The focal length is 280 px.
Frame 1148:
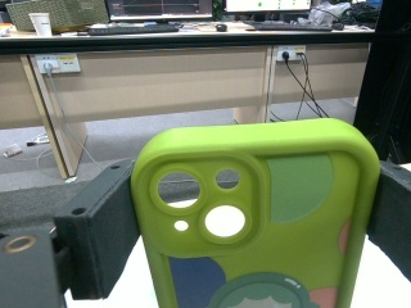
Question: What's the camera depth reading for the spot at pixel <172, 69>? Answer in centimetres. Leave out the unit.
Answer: 151.8

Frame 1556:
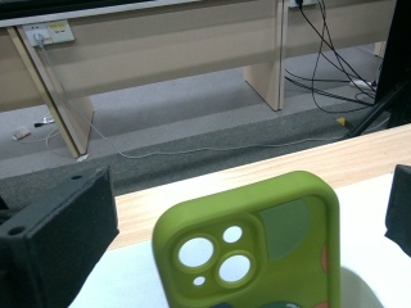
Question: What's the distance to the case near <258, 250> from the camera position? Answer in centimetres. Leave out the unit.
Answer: 10.8

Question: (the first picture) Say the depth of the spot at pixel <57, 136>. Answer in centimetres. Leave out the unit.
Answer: 154.3

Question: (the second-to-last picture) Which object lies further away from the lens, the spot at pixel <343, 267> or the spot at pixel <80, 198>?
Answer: spot at pixel <343, 267>

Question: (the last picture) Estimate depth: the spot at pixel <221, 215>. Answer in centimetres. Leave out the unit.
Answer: 9.8

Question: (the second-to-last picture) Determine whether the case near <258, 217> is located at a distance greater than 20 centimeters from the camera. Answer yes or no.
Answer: No

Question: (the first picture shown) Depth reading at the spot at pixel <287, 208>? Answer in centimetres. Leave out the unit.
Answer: 8.8

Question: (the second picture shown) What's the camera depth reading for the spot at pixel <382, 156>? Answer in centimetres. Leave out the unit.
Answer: 35.5

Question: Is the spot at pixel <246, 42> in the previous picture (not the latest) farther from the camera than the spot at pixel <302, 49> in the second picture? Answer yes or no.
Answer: No

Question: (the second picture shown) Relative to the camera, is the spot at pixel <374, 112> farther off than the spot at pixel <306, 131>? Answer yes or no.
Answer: No

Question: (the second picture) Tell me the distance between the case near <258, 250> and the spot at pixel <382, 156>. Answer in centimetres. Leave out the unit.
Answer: 33.0

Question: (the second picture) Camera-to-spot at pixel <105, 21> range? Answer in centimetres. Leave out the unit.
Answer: 128.7

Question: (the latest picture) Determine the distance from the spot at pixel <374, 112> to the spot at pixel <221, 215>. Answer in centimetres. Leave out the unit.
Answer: 147.8

